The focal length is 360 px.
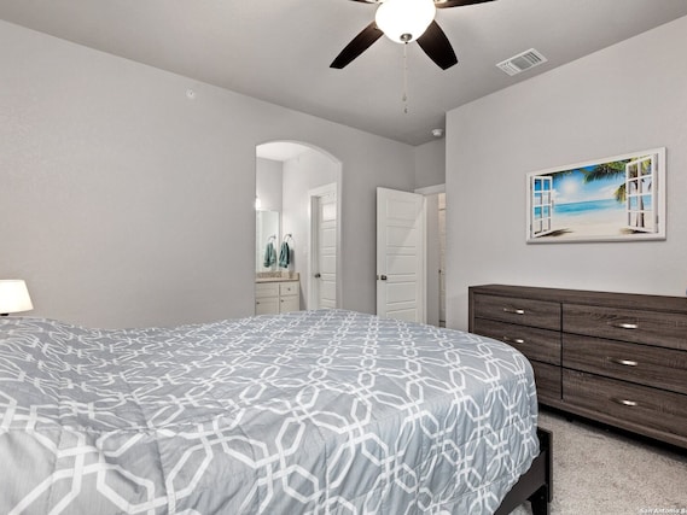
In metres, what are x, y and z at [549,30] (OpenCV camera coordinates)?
(1.42, -1.56, 2.45)

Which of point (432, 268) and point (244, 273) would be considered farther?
point (432, 268)

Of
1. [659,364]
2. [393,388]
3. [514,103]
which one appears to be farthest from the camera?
[514,103]

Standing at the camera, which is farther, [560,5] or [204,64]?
[204,64]

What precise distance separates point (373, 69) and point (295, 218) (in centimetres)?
312

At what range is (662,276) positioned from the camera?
2349 mm

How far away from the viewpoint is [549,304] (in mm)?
2461

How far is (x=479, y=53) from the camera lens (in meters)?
2.72

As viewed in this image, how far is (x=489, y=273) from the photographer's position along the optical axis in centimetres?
340

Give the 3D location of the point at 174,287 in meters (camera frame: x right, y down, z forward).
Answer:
(-1.42, 0.25, 3.13)

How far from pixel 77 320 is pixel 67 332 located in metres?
1.38

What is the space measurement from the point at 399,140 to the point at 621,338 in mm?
3458

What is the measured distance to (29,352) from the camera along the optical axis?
109 cm

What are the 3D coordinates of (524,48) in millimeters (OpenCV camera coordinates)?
(1348, -1550, 2653)

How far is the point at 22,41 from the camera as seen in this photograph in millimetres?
2579

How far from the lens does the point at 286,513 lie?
0.80 metres

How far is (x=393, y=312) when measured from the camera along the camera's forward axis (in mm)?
4561

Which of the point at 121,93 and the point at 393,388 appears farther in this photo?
the point at 121,93

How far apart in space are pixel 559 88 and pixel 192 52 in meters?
2.92

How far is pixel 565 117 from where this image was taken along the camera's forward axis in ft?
9.44

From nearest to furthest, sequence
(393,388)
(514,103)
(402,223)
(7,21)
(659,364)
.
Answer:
(393,388) < (659,364) < (7,21) < (514,103) < (402,223)

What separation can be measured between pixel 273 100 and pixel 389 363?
3142mm

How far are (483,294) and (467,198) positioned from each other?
1.16 m
